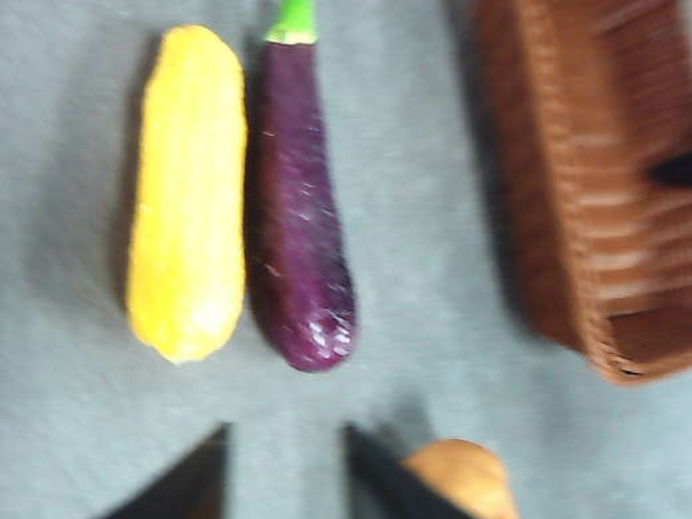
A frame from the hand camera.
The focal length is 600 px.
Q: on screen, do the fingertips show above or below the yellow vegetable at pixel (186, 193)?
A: below
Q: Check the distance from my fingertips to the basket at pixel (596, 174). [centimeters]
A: 39.6
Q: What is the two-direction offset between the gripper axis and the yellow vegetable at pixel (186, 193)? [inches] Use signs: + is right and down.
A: (-1.4, -1.5)
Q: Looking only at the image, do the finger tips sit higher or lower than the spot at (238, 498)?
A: higher
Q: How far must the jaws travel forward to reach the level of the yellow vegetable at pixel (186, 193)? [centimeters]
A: 10.1
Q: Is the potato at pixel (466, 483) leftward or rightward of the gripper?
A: right
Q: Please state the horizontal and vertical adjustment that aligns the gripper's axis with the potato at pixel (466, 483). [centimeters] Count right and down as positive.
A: (7.6, 8.2)
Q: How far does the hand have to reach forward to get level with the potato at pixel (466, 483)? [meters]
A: 0.100
